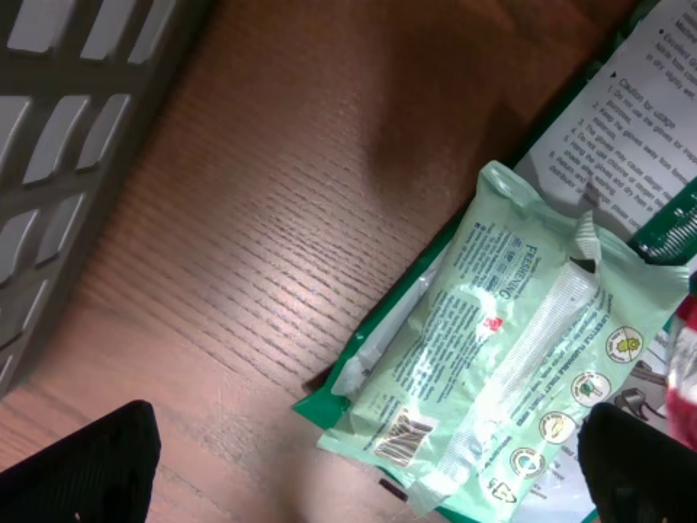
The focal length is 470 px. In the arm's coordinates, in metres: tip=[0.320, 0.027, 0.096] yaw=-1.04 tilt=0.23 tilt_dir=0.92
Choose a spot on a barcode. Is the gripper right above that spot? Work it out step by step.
Barcode: at (398, 448)
Where the gripper would land: (385, 279)
Gap right in the picture ≈ 0.008 m
Gap up in the picture ≈ -0.058 m
Picture right, in the arm's axes = (cos(yaw), sin(yaw)) = (cos(-1.04), sin(-1.04)) = (0.506, -0.862)
Picture up, in the arm's axes = (-sin(yaw), cos(yaw)) = (0.862, 0.506)
Move = gap right · picture right + gap up · picture up = 0.008 · (0.506, -0.862) + (-0.058) · (0.862, 0.506) = (-0.046, -0.036) m
Goal = tip + move = (0.320, 0.027) + (-0.046, -0.036) = (0.274, -0.009) m
Distance to move = √((-0.046)² + (-0.036)²) = 0.058 m
Lined up (within 0.02 m)? 0.058 ≥ 0.02, so no
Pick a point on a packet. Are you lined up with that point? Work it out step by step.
Packet: at (543, 310)
Where the gripper would land: (385, 279)
Gap right in the picture ≈ 0.055 m
Gap up in the picture ≈ 0.001 m
Picture right, in the arm's axes = (cos(yaw), sin(yaw)) = (cos(-1.04), sin(-1.04)) = (0.506, -0.862)
Picture up, in the arm's axes = (-sin(yaw), cos(yaw)) = (0.862, 0.506)
Move = gap right · picture right + gap up · picture up = 0.055 · (0.506, -0.862) + 0.001 · (0.862, 0.506) = (0.029, -0.047) m
Goal = tip + move = (0.320, 0.027) + (0.029, -0.047) = (0.349, -0.020) m
Distance to move = √(0.029² + (-0.047)²) = 0.055 m
Lined up (within 0.02 m)? 0.055 ≥ 0.02, so no
